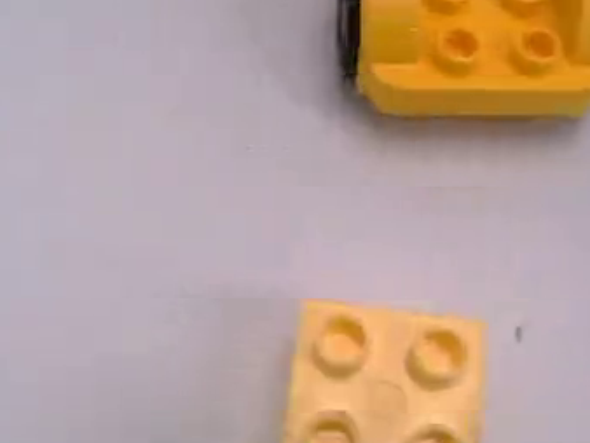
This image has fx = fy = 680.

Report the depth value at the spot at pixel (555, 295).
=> 14 centimeters.
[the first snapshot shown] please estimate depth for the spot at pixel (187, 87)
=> 16 centimeters.
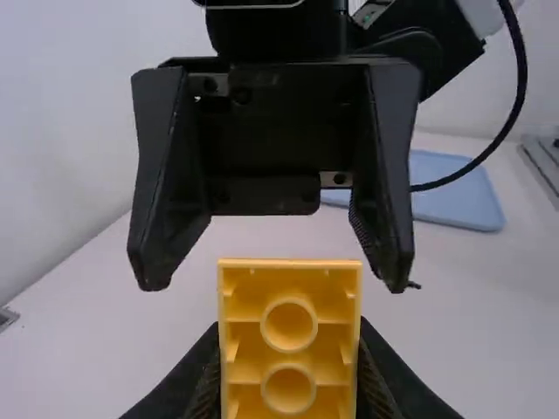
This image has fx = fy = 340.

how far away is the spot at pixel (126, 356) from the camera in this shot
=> 33 centimeters.
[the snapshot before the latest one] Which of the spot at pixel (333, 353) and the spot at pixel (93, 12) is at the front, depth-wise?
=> The spot at pixel (333, 353).
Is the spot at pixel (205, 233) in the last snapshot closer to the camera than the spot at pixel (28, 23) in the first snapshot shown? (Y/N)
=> N.
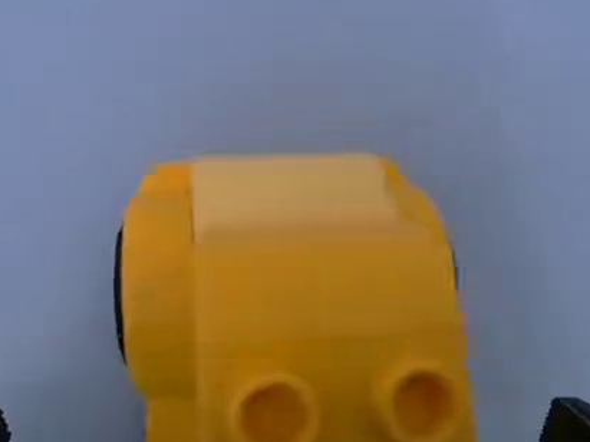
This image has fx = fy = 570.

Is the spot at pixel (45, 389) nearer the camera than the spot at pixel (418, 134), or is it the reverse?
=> The spot at pixel (45, 389).
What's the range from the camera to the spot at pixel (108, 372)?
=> 12 centimeters.
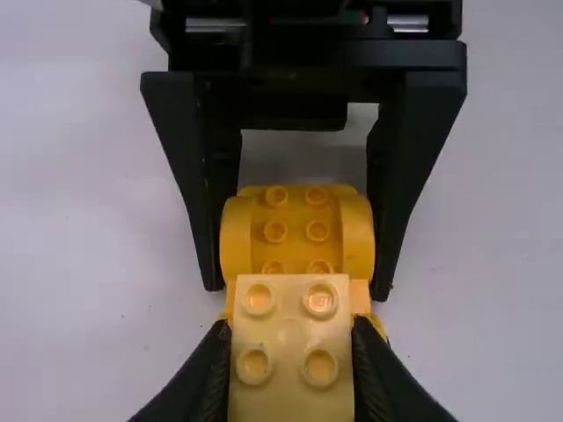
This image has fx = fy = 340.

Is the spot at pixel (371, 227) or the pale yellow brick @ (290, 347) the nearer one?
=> The pale yellow brick @ (290, 347).
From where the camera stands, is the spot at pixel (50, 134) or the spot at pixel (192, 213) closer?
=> The spot at pixel (192, 213).
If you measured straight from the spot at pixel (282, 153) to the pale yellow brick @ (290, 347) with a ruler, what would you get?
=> 12 centimeters.
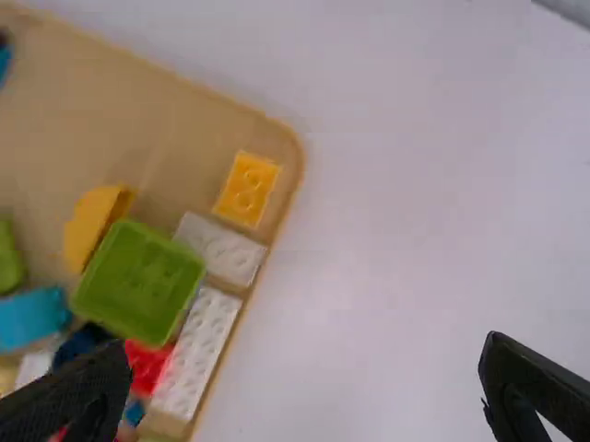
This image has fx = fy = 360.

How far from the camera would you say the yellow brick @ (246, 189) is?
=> 26 centimeters.
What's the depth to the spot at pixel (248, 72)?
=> 28 centimeters.
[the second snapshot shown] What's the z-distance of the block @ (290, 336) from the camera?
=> 8 centimeters.
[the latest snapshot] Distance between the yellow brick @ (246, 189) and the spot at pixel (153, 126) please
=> 9 centimeters.
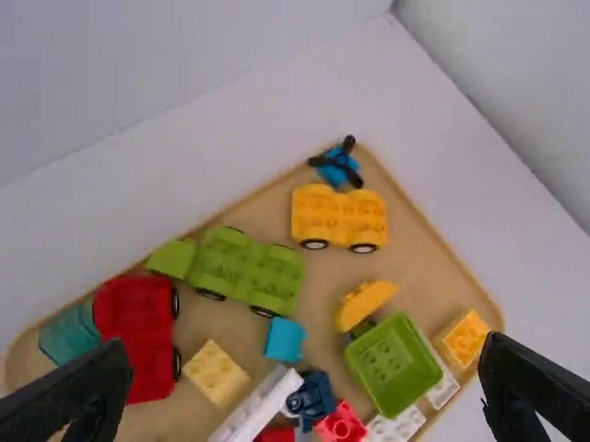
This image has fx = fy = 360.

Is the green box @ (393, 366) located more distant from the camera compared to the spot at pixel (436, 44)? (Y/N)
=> N.
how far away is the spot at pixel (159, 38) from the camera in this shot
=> 30 centimeters.
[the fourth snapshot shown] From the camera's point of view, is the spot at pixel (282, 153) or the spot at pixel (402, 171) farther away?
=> The spot at pixel (282, 153).
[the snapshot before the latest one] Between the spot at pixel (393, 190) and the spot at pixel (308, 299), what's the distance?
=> 11 centimeters.
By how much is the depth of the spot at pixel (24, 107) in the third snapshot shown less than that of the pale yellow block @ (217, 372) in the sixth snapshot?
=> 16 centimeters.
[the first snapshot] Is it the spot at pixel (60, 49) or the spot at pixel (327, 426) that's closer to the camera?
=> The spot at pixel (327, 426).
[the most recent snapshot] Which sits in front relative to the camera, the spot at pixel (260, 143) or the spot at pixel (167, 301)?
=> The spot at pixel (167, 301).
